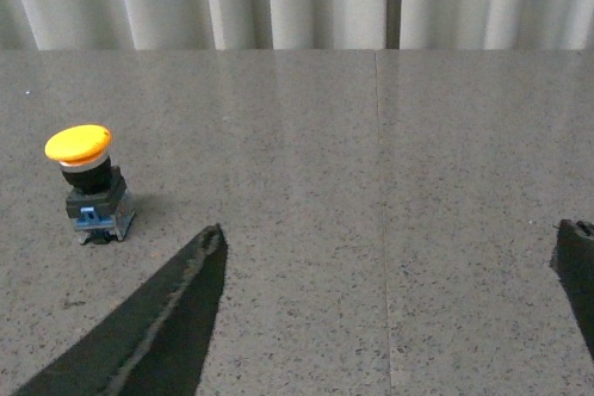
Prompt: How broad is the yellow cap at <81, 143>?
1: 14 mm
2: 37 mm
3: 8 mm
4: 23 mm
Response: 2: 37 mm

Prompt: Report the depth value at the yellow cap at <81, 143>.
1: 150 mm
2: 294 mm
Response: 2: 294 mm

